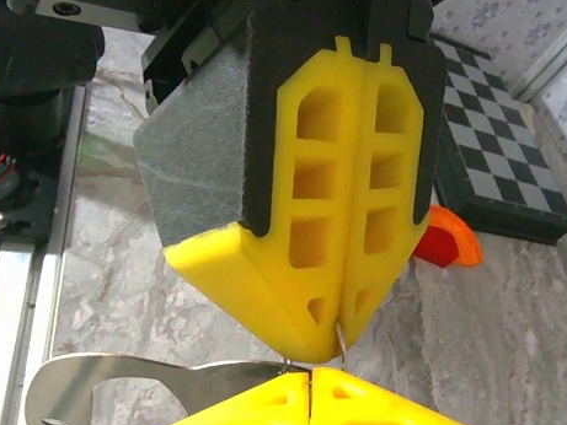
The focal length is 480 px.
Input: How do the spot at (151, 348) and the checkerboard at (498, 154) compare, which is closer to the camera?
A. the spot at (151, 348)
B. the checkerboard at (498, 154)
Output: A
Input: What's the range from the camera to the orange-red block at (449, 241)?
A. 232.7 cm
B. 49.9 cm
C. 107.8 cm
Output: B
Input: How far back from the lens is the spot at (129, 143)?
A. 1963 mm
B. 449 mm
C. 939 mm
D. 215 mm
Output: B
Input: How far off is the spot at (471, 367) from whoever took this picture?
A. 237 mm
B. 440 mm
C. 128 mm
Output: B
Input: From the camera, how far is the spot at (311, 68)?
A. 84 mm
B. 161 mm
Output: A
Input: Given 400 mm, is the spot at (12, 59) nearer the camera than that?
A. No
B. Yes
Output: B
